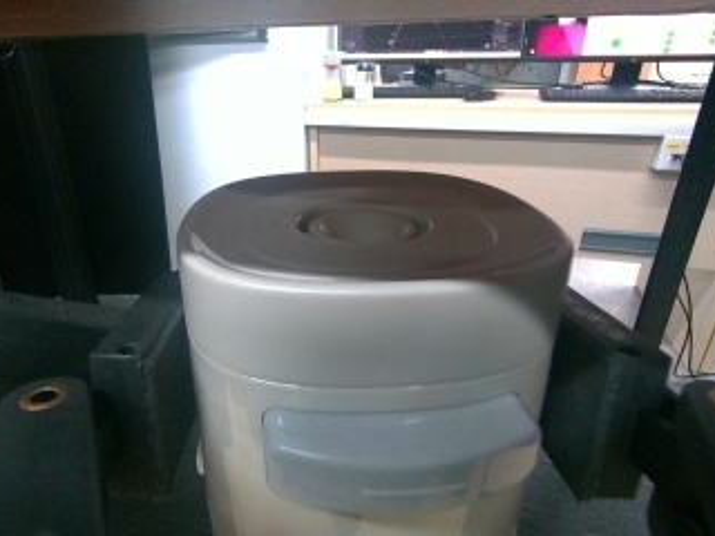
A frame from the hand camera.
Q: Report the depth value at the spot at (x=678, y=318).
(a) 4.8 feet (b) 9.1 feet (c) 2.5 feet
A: a
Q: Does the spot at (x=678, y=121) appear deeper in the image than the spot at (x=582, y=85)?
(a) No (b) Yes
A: a
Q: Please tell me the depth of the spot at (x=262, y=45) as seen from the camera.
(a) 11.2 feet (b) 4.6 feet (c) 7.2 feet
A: b
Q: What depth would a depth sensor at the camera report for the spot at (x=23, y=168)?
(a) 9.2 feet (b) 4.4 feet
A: b
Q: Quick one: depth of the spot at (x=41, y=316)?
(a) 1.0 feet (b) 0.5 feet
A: a
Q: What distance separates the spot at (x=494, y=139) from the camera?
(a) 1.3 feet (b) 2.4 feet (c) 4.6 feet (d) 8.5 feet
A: c
